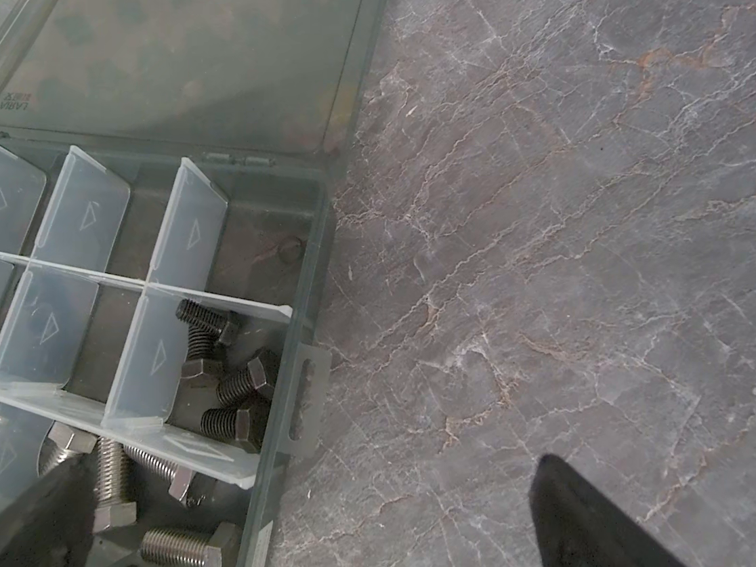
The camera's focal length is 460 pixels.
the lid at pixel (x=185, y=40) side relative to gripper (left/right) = left
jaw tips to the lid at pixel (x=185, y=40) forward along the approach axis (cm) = 30
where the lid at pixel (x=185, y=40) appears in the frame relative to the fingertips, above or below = above
